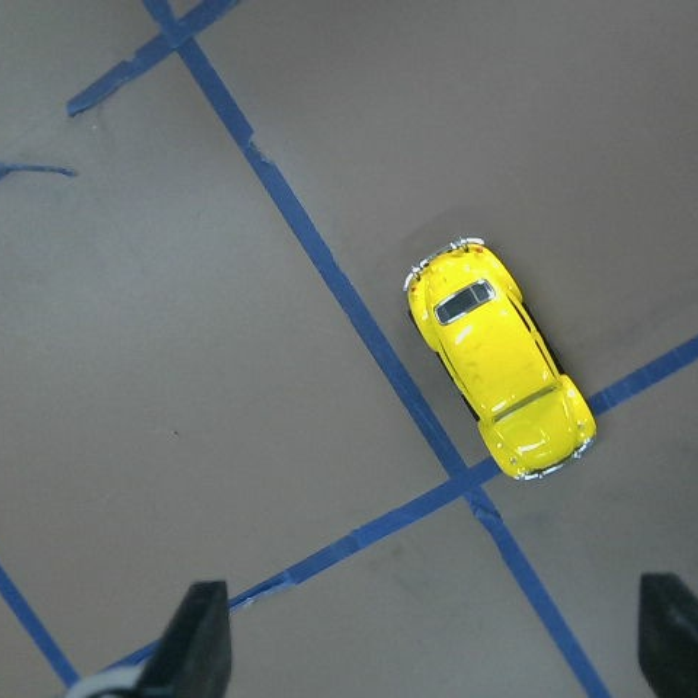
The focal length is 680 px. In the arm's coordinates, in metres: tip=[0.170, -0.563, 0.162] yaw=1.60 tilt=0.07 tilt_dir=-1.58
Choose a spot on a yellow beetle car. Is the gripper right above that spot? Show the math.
Yellow beetle car: at (468, 311)
Where the gripper would land: (428, 430)
Error right in the picture ~ 0.018 m
Error up in the picture ~ 0.060 m
Picture right, in the arm's axes = (cos(yaw), sin(yaw)) = (cos(1.60), sin(1.60)) = (-0.029, 1.000)
Picture up, in the arm's axes = (-sin(yaw), cos(yaw)) = (-1.000, -0.029)
Move = error right * picture right + error up * picture up = 0.018 * (-0.029, 1.000) + 0.060 * (-1.000, -0.029) = (-0.061, 0.016) m
Goal = tip + move = (0.170, -0.563) + (-0.061, 0.016) = (0.109, -0.547) m
Distance to move = sqrt((-0.061)**2 + 0.016**2) = 0.063 m
Lined up (within 0.02 m)? 0.063 >= 0.02, so no
